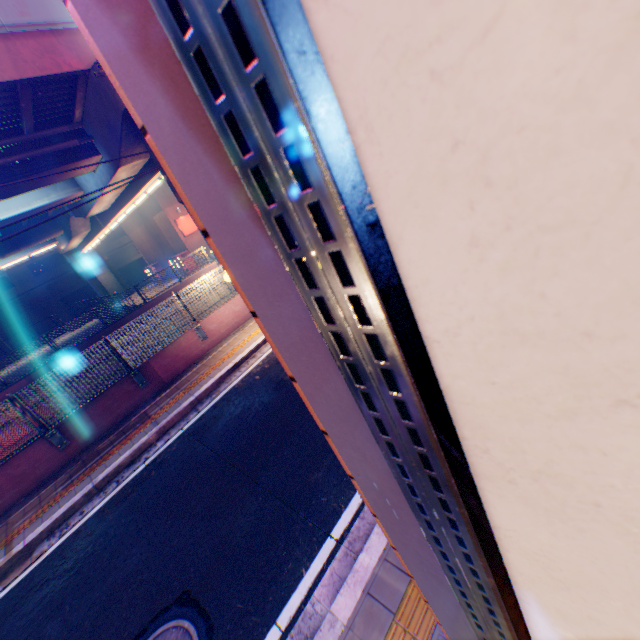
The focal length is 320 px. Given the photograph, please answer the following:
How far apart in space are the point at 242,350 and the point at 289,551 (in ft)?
21.3

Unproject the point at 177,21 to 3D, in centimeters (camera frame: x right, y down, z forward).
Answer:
(-14, -30, 33)

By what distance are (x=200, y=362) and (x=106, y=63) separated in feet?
35.3

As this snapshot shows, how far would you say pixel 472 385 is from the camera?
449 millimetres

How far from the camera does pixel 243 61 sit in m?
0.31

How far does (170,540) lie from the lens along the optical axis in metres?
5.14

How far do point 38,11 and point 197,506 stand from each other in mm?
14398

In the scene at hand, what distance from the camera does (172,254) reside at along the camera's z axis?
32219 millimetres

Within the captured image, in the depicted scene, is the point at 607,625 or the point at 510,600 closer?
the point at 607,625

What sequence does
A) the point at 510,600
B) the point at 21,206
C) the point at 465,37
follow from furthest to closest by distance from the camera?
1. the point at 21,206
2. the point at 510,600
3. the point at 465,37

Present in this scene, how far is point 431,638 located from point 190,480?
4.87m

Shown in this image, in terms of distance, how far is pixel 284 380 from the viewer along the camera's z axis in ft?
25.6

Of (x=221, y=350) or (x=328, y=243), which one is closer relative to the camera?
(x=328, y=243)

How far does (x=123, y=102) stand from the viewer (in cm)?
1054

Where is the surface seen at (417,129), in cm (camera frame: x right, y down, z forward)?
(9, -18, 30)

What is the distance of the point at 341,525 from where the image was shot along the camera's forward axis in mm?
4152

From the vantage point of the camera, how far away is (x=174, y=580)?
4.52 metres

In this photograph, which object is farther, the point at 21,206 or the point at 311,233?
the point at 21,206

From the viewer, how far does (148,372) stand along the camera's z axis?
966 cm

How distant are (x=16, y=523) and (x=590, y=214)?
10828 millimetres

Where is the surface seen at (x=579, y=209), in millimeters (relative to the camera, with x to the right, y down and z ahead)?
(211, -90, 261)

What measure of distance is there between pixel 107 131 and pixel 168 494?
43.2ft

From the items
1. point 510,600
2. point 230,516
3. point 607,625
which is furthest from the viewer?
point 230,516
